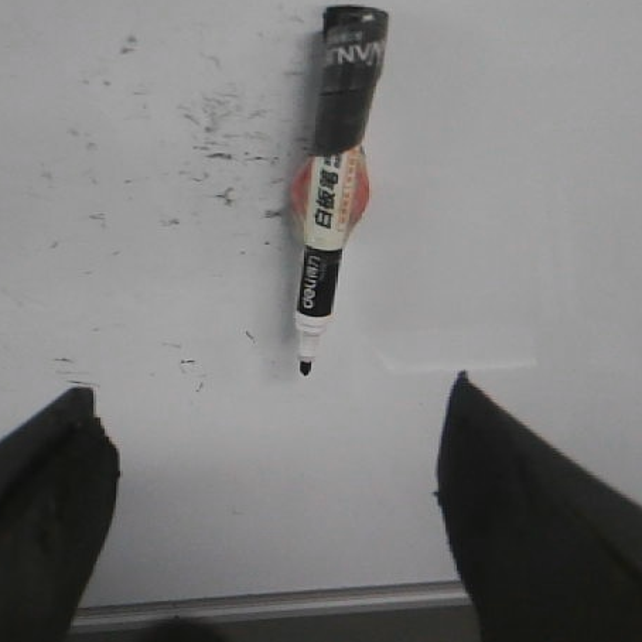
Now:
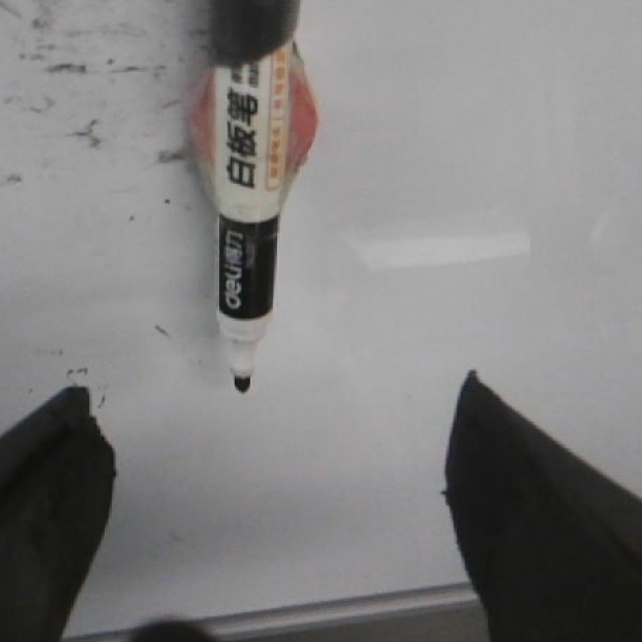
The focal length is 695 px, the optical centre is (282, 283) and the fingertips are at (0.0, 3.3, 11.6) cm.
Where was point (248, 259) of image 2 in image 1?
[321, 274]
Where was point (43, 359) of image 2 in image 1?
[165, 351]
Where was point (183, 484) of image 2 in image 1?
[248, 462]
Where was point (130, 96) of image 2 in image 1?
[255, 175]
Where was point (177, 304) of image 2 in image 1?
[263, 316]
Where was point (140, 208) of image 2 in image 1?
[249, 246]
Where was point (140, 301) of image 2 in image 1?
[239, 313]
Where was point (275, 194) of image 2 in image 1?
[341, 234]
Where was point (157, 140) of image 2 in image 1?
[267, 203]
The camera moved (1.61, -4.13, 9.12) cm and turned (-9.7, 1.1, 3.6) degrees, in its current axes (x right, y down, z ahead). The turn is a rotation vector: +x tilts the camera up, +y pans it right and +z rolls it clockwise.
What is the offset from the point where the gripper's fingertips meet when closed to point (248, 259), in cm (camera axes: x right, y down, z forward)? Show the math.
Match in image 1: (321, 274)
Lens distortion: small
Corrected for the turn = (321, 274) rotated by (9.7, -1.1, -3.6) degrees = (304, 153)
Parallax in y = 153 - 259 = -106 px
Pixels from centre = 153 - 283 = -130 px
Depth = (focal length × move down - pixels from centre × move ahead) / parallax = (695 × (-4.13) - (-130) × 9.12) / (-106) = (-2870.35 - (-1185.6)) / (-106) = -1684.75 / (-106) = 15.9 cm
Right of the camera = (x - centre x) × depth / focal length = (248 - 282) × 15.9 / 695 = -0.8 cm
Down from the camera = (y - centre y) × depth / focal length = (259 - 283) × 15.9 / 695 = -0.5 cm
From the fingertips = (right, down, depth) - fingertips = (-0.8, -0.5, 15.9) - (0.0, 3.3, 11.6) = (-0.8, -3.8, 4.3) cm
Would closing now pinch that exact spot? no
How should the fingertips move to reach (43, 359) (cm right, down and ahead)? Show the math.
Match in image 1: (165, 351)
Lens distortion: small
Corrected for the turn = (165, 351) rotated by (9.7, -1.1, -3.6) degrees = (152, 241)
Parallax in y = 241 - 359 = -118 px
Pixels from centre = 241 - 283 = -42 px
Depth = (focal length × move down - pixels from centre × move ahead) / parallax = (695 × (-4.13) - (-42) × 9.12) / (-118) = (-2870.35 - (-383.04)) / (-118) = -2487.31 / (-118) = 21.1 cm
Right of the camera = (x - centre x) × depth / focal length = (43 - 282) × 21.1 / 695 = -7.3 cm
Down from the camera = (y - centre y) × depth / focal length = (359 - 283) × 21.1 / 695 = 2.3 cm
From the fingertips = (right, down, depth) - fingertips = (-7.3, 2.3, 21.1) - (0.0, 3.3, 11.6) = (-7.3, -1.0, 9.5) cm
Would closing now pinch that exact spot? no
